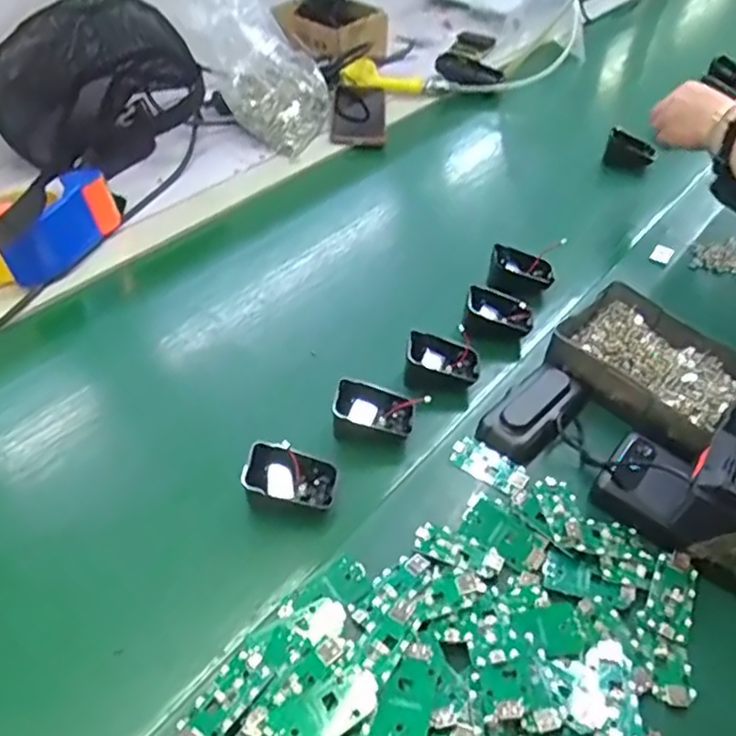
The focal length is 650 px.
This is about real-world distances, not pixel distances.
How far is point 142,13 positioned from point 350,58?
359 mm

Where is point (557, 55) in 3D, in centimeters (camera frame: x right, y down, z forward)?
(34.3, -56.5, 118.4)

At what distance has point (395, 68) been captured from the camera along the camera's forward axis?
3.857 ft

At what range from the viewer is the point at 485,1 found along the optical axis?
1.286 meters

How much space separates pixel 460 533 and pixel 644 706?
0.161 m

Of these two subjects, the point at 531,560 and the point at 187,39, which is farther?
the point at 187,39

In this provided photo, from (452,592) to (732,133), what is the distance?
563 mm

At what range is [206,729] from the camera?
0.382 m

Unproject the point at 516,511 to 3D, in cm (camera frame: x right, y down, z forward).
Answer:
(11.5, 11.1, 49.8)

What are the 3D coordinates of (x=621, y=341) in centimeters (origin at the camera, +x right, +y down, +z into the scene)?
(24.4, -2.5, 62.2)

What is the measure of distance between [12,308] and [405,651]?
51.5cm

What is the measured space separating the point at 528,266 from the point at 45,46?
24.18 inches

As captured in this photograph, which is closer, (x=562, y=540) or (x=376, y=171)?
(x=562, y=540)

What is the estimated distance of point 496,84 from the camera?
3.520 ft

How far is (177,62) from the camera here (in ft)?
2.786

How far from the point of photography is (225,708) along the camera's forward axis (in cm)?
38.8

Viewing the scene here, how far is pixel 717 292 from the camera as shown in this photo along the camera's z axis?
765mm

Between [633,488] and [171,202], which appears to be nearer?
[633,488]

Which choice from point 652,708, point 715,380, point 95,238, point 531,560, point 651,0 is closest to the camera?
point 652,708

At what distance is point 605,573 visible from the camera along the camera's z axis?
1.526 ft

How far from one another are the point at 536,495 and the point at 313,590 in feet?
0.621

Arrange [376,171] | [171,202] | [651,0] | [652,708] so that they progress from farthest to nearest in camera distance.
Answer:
[651,0], [376,171], [171,202], [652,708]

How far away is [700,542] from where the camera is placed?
0.460 metres
